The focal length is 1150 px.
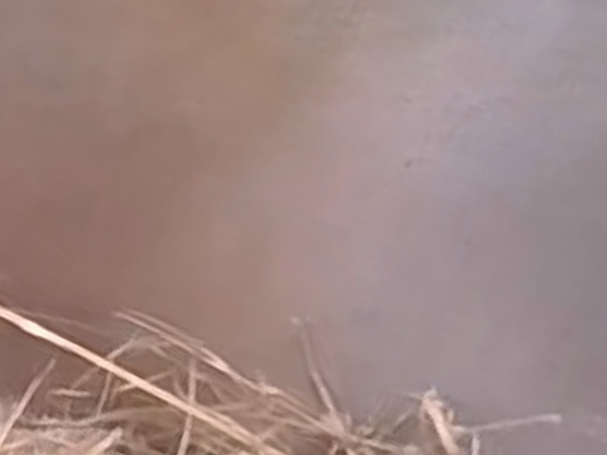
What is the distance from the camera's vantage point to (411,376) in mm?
904

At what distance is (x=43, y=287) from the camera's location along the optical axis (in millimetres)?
956

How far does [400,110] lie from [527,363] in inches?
7.91

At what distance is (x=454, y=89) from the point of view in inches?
29.77

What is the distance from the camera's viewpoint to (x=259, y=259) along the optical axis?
34.92 inches

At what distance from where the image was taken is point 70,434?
3.254ft

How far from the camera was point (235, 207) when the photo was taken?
33.83 inches

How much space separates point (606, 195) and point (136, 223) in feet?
1.108

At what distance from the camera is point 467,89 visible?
2.473 feet

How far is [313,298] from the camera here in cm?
89.3

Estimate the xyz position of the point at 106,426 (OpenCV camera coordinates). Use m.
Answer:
(-0.168, 0.169, 0.981)

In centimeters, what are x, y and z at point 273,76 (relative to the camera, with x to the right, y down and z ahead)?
(-2.1, -10.2, 78.2)

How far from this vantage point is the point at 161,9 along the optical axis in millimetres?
773

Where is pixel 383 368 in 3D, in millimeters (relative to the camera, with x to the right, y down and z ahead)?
(56, 105, 912)
